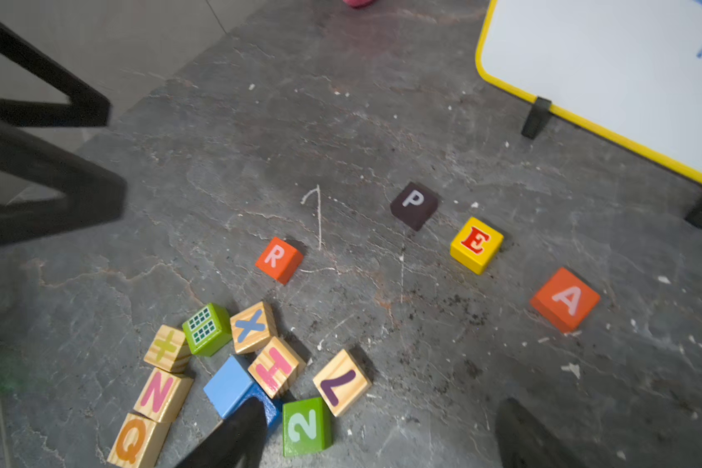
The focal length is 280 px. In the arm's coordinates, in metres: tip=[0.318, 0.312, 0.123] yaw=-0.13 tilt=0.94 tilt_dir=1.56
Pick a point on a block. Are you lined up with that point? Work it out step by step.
Block: pixel (564, 298)
Spot straight below the gripper: (412, 406)
Error right in the image ≈ 0.106 m
Error up in the image ≈ 0.062 m
Image right, in the arm's axes = (cos(yaw), sin(yaw)) = (cos(-0.13), sin(-0.13)) = (0.992, -0.130)
Image up, in the arm's axes = (-sin(yaw), cos(yaw)) = (0.130, 0.992)
Move = error right · image right + error up · image up = 0.106 · (0.992, -0.130) + 0.062 · (0.130, 0.992) = (0.113, 0.048) m
Goal = tip + move = (0.318, 0.312) + (0.113, 0.048) = (0.431, 0.360) m
Length of the move = √(0.113² + 0.048²) = 0.123 m
Lined up (within 0.02 m)? 0.123 ≥ 0.02, so no
